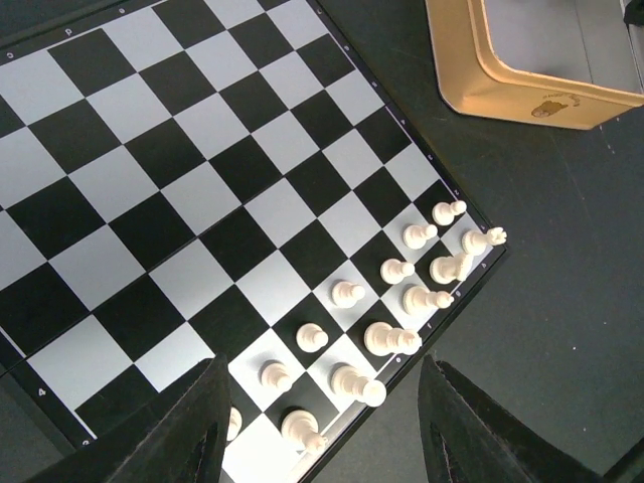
Between the board located at (182, 151) and the tan box located at (503, 85), the more distant from the lens is the tan box.
Seen from the camera, point (425, 95) lies further off than point (364, 171) by about 50 millimeters.
The range from the camera to point (11, 303) is 181 millimeters.
Between point (170, 92) and point (464, 66), the greater distance from the camera belongs to point (464, 66).
A straight line from the tan box located at (503, 85) to the board located at (182, 151) would be 221 millimeters long.
